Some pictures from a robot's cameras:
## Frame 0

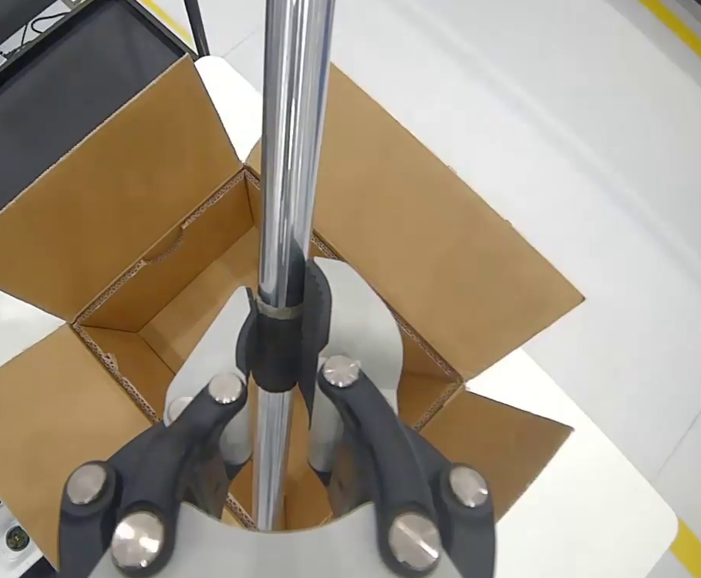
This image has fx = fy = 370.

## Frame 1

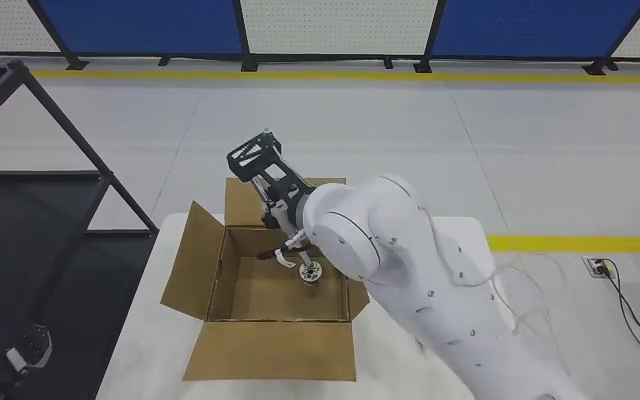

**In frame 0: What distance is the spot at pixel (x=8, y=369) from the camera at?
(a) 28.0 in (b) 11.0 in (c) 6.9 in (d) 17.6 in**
b

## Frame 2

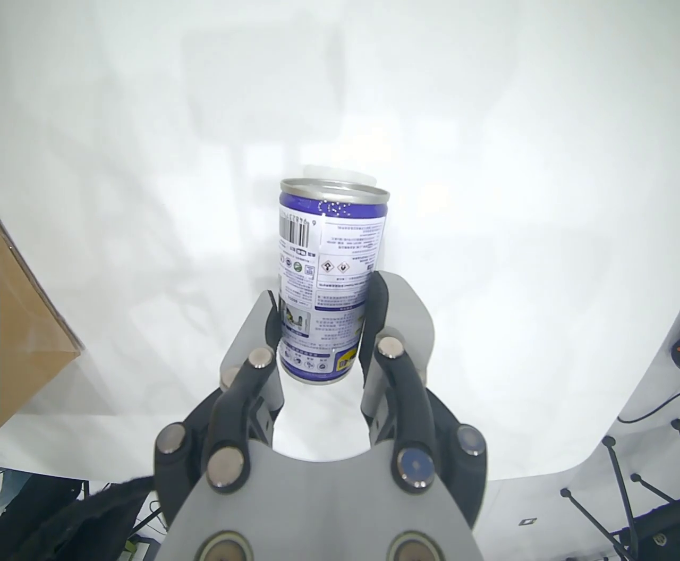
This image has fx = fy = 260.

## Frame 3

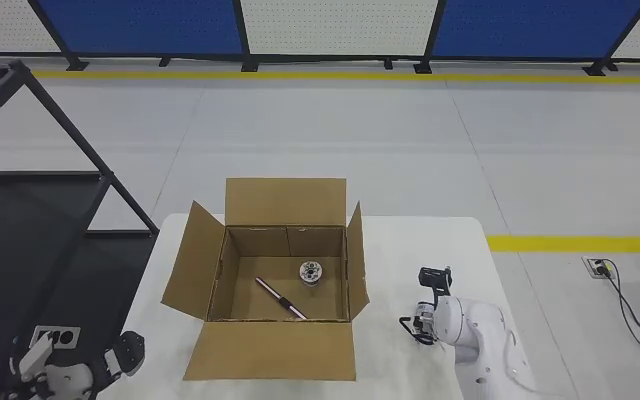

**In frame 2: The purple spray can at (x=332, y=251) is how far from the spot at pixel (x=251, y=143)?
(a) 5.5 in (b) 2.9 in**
b

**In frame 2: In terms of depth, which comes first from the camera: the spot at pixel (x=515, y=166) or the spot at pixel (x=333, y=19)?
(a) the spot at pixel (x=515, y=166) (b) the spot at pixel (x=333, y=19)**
b

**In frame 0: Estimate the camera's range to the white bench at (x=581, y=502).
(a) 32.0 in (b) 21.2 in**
b

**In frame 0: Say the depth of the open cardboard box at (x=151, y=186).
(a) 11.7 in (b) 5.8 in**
a

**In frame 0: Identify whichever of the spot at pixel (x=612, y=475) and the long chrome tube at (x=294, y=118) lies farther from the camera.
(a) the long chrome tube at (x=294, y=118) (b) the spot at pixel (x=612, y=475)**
b

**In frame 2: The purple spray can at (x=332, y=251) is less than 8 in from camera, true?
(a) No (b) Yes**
b

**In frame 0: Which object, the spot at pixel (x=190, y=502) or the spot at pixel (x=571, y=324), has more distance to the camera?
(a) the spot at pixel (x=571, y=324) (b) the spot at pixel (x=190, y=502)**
a

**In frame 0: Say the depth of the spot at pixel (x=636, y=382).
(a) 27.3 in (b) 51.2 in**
b

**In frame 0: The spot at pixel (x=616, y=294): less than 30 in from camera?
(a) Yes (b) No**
b

